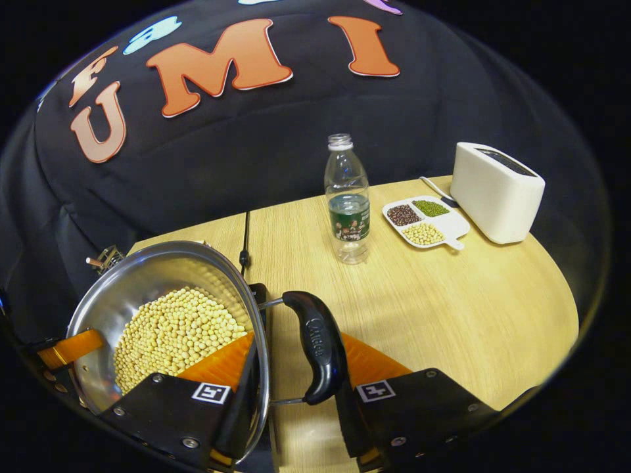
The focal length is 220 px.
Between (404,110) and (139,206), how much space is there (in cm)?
89.2

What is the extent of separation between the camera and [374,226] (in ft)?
1.419

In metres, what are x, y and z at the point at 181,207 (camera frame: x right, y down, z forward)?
(-0.440, -0.112, 0.588)

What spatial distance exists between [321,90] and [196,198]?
525 millimetres

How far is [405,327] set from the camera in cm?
24.6

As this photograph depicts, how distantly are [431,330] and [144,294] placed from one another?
1.264ft

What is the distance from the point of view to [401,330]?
0.799 ft

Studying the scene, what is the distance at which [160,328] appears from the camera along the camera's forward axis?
16.7cm

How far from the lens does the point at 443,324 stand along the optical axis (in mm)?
233

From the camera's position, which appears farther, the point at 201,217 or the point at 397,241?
the point at 201,217

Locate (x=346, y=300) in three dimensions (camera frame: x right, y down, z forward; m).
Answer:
(0.047, 0.107, 0.297)

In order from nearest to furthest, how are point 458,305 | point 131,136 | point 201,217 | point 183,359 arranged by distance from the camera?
point 183,359 → point 458,305 → point 131,136 → point 201,217

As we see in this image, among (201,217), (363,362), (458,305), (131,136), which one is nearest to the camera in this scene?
(363,362)

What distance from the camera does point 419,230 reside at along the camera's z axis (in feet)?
1.242

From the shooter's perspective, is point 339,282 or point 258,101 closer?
point 339,282

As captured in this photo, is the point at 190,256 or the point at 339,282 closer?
the point at 190,256

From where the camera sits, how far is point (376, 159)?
0.582 metres

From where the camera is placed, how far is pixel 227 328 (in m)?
0.171

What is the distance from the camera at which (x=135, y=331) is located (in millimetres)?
163

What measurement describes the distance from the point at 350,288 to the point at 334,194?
162mm

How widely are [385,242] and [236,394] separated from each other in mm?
371

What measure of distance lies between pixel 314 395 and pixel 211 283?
0.498 feet

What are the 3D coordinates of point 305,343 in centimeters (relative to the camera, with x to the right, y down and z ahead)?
(-0.4, 6.6, 10.1)
